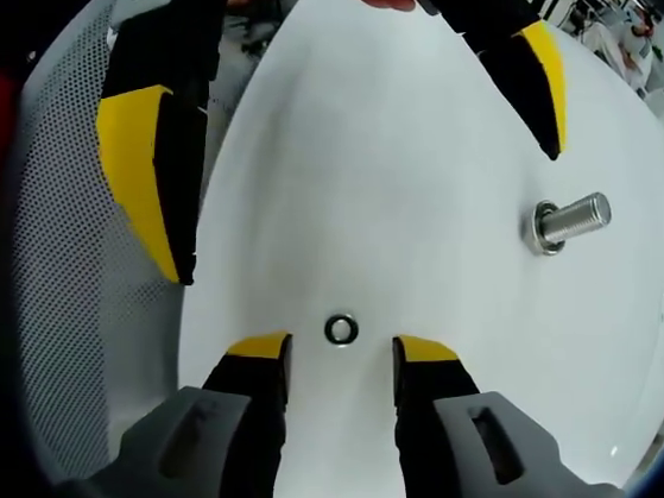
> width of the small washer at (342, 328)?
2.0 centimetres
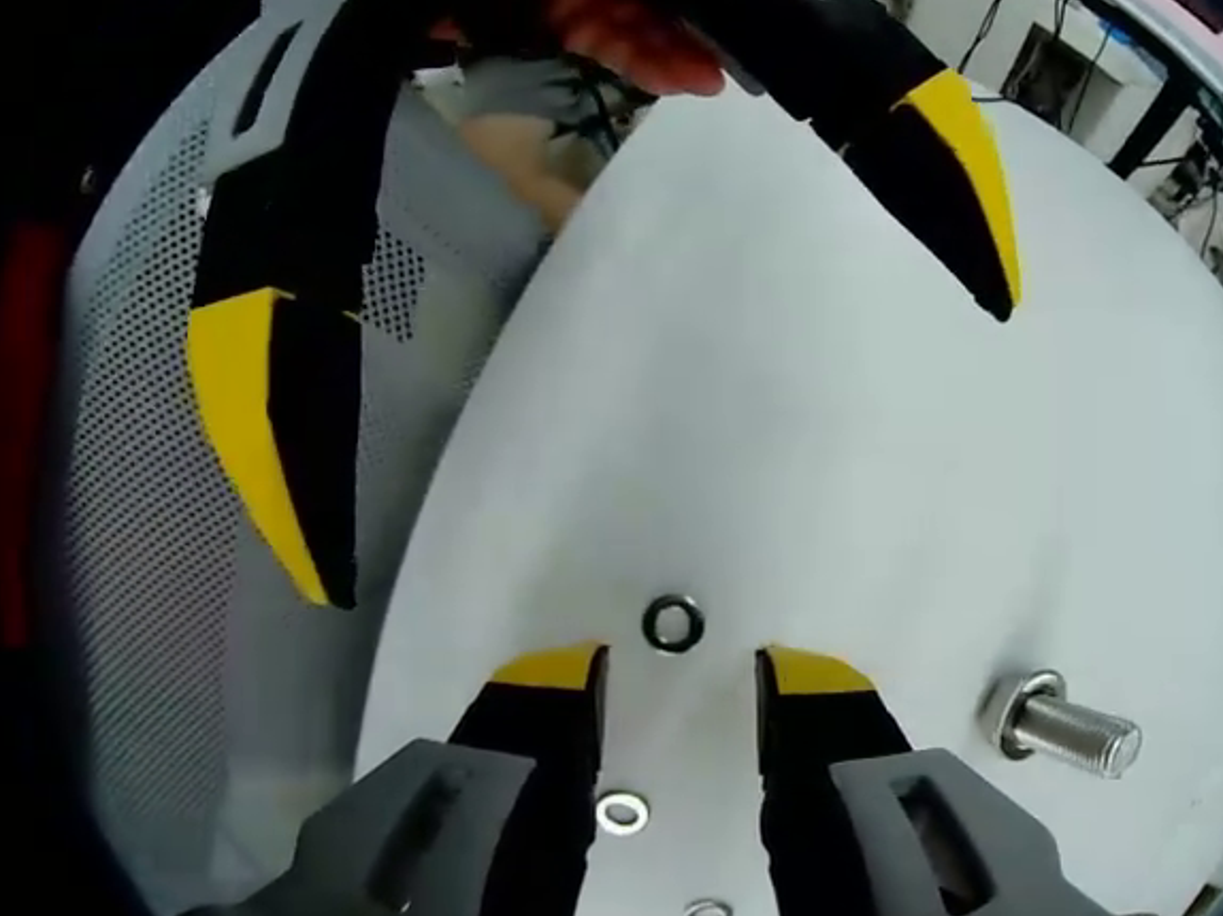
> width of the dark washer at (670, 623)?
2.0 centimetres
